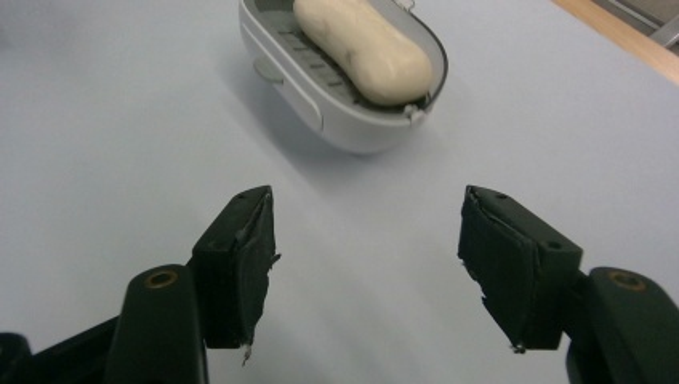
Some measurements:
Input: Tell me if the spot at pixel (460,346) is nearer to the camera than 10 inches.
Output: Yes
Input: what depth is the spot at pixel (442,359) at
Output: The spot at pixel (442,359) sits about 6.9 inches away.
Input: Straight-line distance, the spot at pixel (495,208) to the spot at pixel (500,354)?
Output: Around 5.1 inches.
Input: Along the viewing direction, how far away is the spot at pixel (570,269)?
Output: The depth is 2.7 inches.
